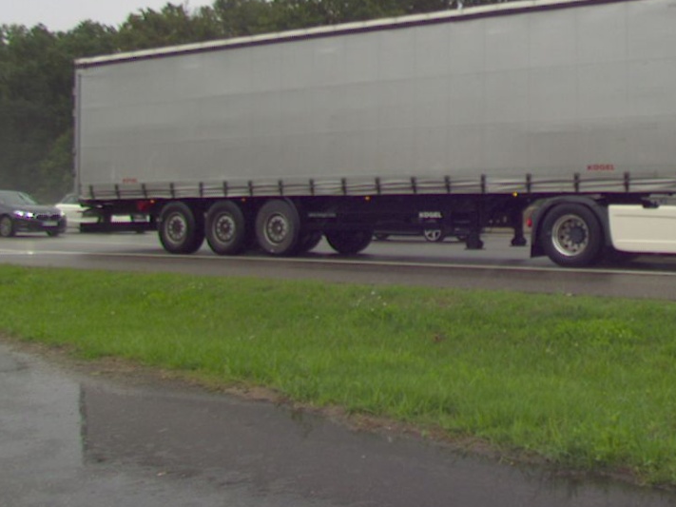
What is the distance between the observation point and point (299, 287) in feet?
38.6

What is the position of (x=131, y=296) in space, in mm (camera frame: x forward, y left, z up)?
(12576, 2585, -510)

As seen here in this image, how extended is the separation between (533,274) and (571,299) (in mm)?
3359

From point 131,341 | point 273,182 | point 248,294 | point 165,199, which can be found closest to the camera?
point 131,341

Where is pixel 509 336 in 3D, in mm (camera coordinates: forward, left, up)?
(8856, -1620, -755)

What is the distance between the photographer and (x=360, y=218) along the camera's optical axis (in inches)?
631

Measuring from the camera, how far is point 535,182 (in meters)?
14.3

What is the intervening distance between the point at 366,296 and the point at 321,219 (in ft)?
18.8

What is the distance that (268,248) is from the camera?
67.6 feet

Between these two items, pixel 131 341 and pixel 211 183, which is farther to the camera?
pixel 211 183

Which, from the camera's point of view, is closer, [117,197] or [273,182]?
[273,182]

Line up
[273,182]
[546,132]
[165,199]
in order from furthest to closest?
[165,199] → [273,182] → [546,132]

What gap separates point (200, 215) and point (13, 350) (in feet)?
30.6

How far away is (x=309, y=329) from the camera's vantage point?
10.0 meters

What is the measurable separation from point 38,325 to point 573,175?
25.2 feet

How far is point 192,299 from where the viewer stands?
474 inches

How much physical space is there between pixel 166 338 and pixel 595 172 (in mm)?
6870

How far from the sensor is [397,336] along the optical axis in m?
9.48

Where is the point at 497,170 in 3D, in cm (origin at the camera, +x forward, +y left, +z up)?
(1467, -251, 126)

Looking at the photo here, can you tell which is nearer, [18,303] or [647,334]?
[647,334]

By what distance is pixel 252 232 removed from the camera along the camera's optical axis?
713 inches

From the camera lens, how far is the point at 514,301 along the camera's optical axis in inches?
390

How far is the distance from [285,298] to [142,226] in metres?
9.28
